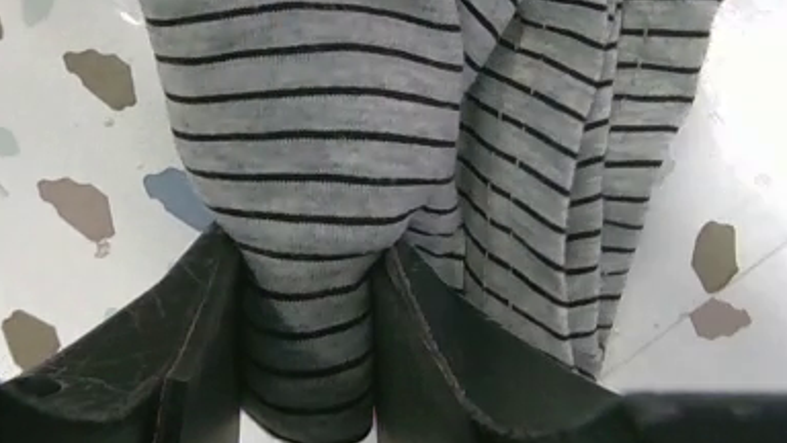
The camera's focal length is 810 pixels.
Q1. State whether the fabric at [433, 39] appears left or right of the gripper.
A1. right

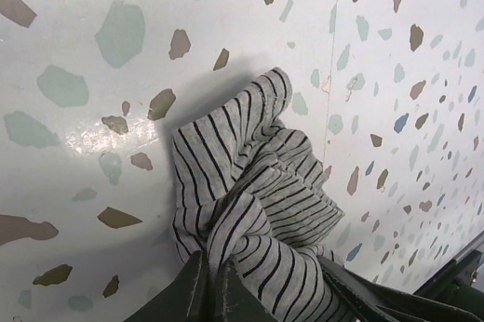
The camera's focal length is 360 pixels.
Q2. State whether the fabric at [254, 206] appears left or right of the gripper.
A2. right

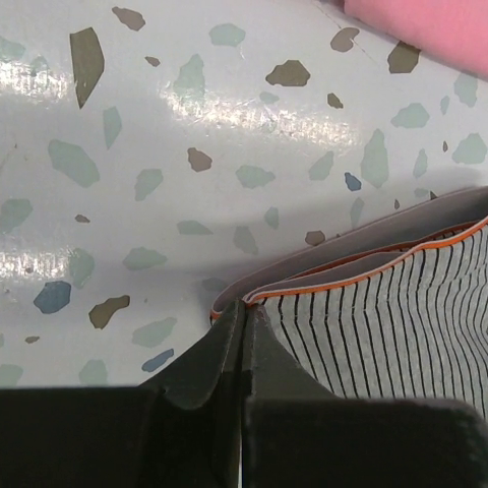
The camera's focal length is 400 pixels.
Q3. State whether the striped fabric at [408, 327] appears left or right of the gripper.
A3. right

